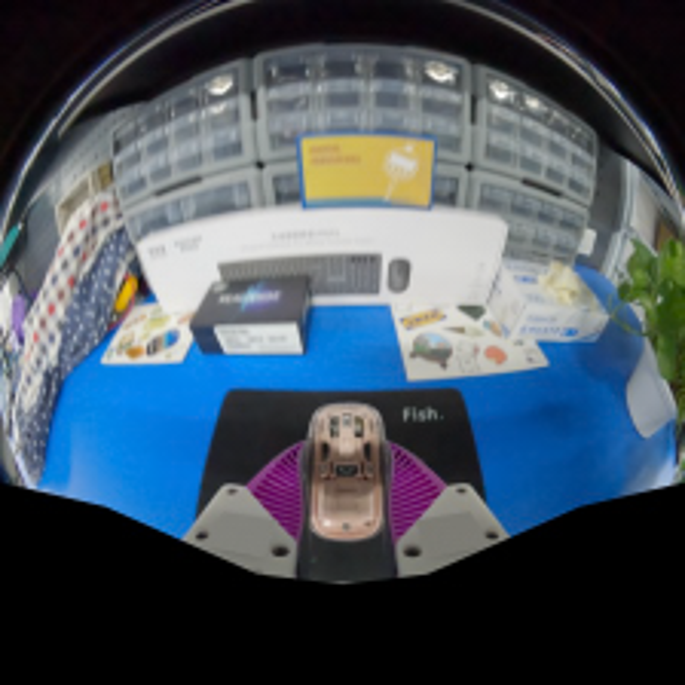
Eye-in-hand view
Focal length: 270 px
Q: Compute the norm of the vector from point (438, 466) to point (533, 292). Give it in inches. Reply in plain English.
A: The actual distance between point (438, 466) and point (533, 292) is close to 10 in.
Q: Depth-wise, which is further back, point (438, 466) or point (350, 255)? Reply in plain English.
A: Comparing how far point (438, 466) and point (350, 255) are from the camera, the farther is point (350, 255).
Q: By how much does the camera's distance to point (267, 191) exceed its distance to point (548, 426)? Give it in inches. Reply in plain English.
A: In this image, point (267, 191) is behind point (548, 426) by roughly 4 in.
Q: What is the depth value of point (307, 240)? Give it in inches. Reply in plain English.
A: Point (307, 240) is at a depth of 12 in.
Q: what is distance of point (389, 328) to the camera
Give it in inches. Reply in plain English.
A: The distance from the camera to point (389, 328) is 14 in.
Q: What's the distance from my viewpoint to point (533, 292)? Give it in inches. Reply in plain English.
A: From the lens, point (533, 292) is about 11 in away.
